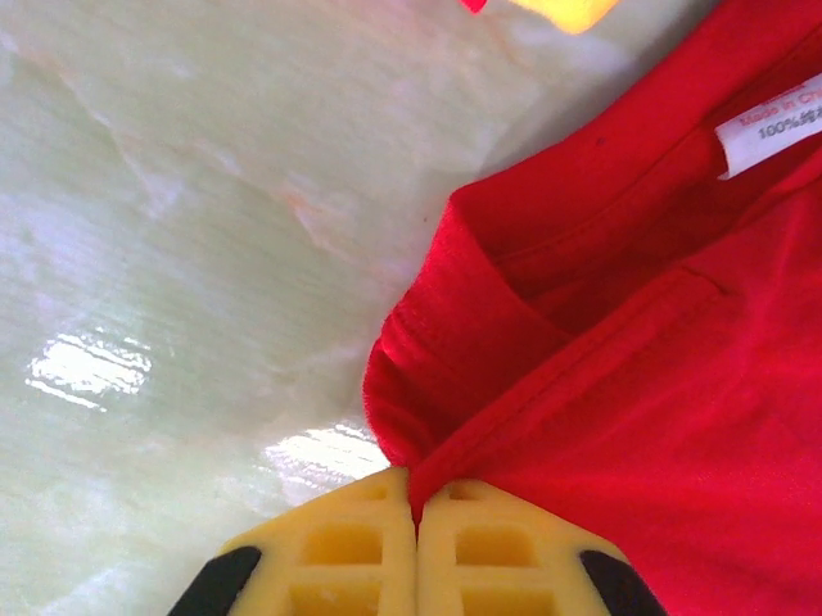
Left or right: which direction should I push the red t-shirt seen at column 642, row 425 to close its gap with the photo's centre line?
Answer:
left
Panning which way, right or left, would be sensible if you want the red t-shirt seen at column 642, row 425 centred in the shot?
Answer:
right
